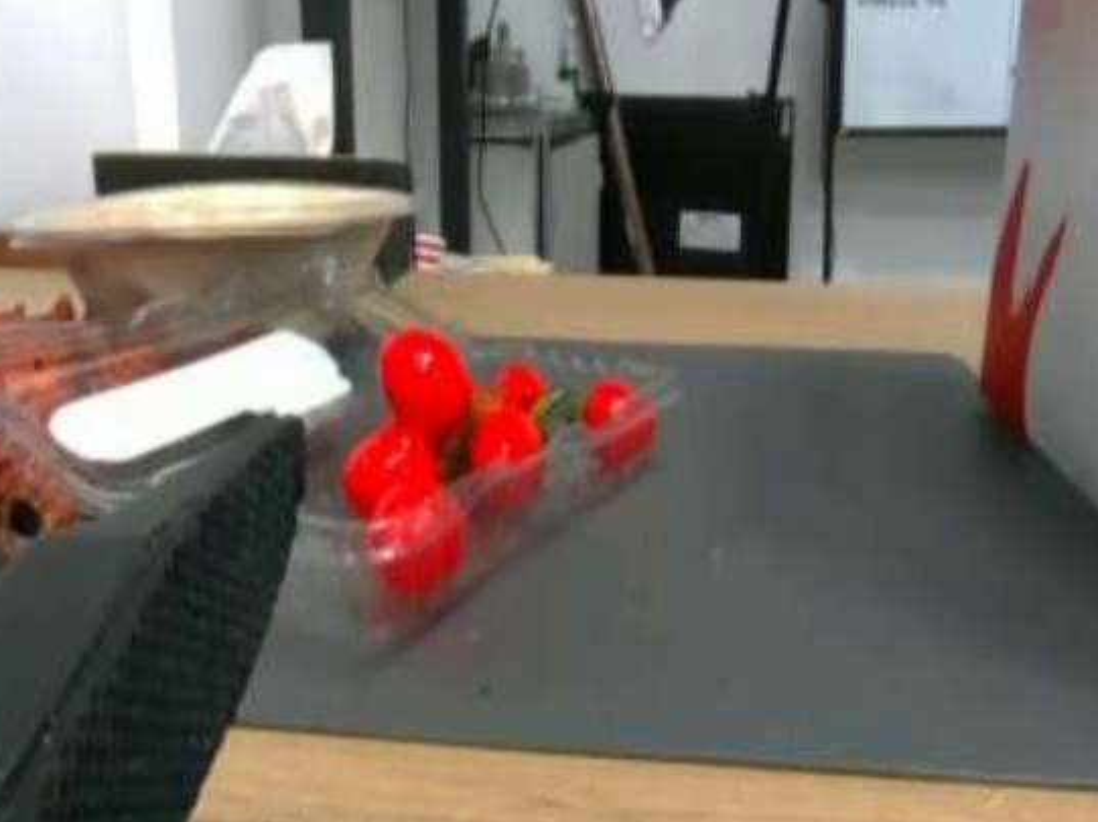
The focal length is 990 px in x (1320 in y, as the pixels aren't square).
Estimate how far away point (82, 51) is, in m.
0.83
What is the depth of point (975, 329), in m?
0.70
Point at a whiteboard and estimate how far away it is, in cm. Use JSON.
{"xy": [934, 13], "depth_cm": 246.8}
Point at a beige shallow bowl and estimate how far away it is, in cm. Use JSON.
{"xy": [141, 246], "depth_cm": 48.6}
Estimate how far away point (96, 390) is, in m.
0.38
